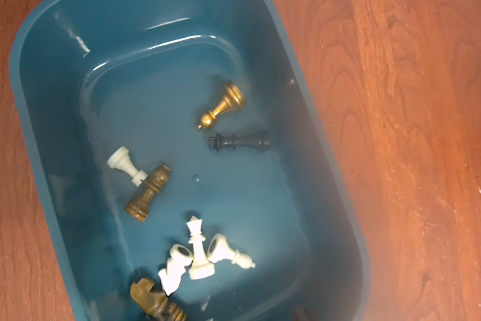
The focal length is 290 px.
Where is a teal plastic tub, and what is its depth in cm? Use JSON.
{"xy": [128, 49], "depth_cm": 23.1}
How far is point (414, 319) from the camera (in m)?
0.24
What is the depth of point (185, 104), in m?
0.24
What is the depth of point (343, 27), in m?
0.27
